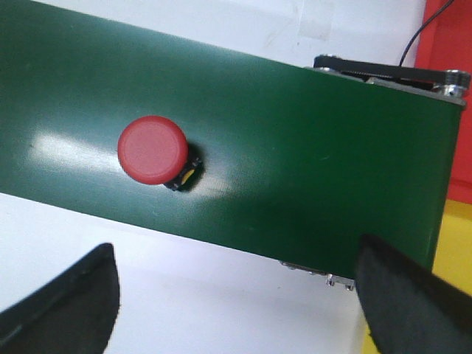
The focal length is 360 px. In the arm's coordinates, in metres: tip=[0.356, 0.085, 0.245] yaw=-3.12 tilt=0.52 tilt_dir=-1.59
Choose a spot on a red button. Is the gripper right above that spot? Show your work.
Red button: at (153, 147)
Spot straight below the gripper: (236, 245)
Gap right in the image ≈ -0.044 m
Gap up in the image ≈ 0.055 m
Image right, in the arm's axes = (cos(yaw), sin(yaw)) = (cos(-3.12), sin(-3.12)) = (-1.000, -0.022)
Image up, in the arm's axes = (-sin(yaw), cos(yaw)) = (0.022, -1.000)
Move = gap right × image right + gap up × image up = -0.044 × (-1.000, -0.022) + 0.055 × (0.022, -1.000) = (0.045, -0.054) m
New position = tip + move = (0.356, 0.085) + (0.045, -0.054) = (0.401, 0.031) m
Distance to move = √(0.045² + (-0.054)²) = 0.070 m
Lined up (within 0.02 m)? 0.070 ≥ 0.02, so no
